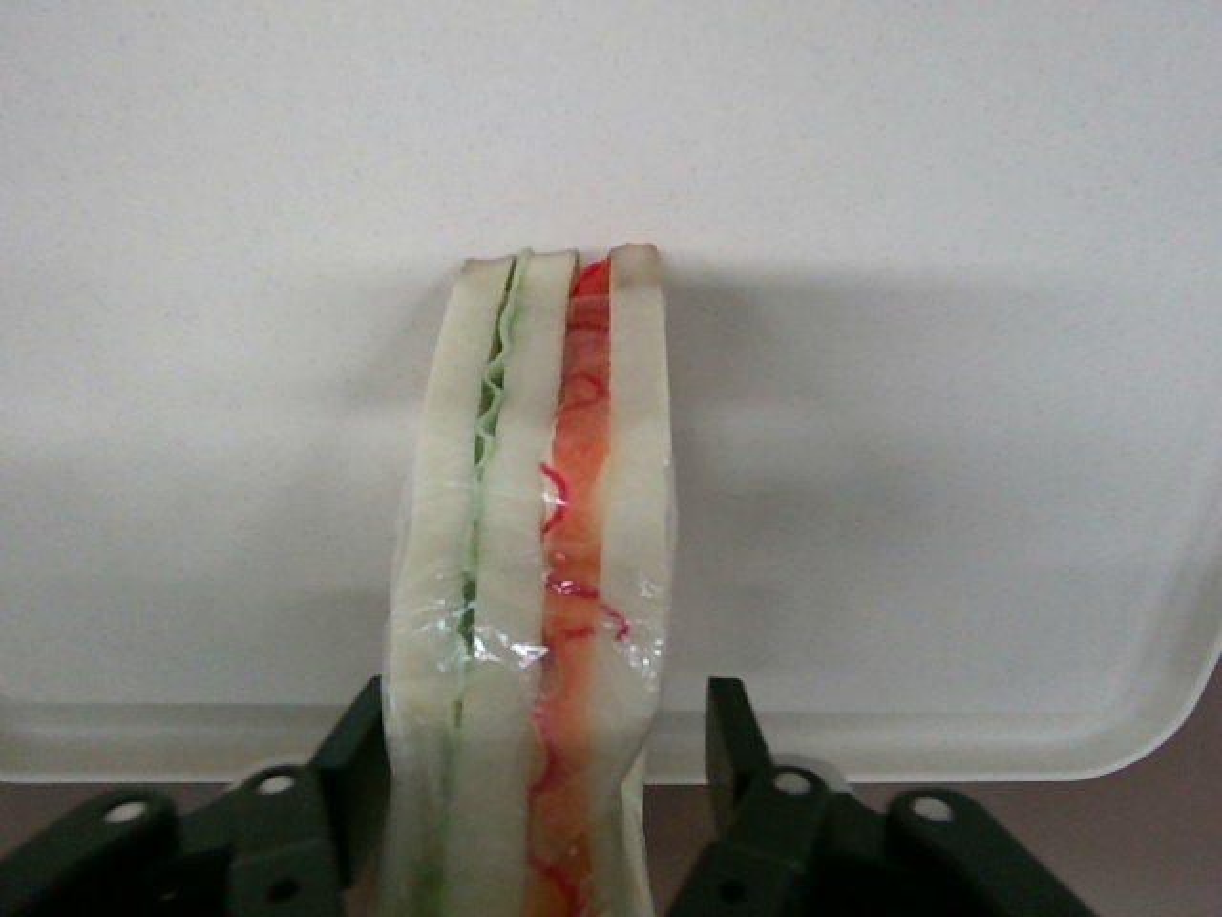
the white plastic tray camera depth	18 centimetres
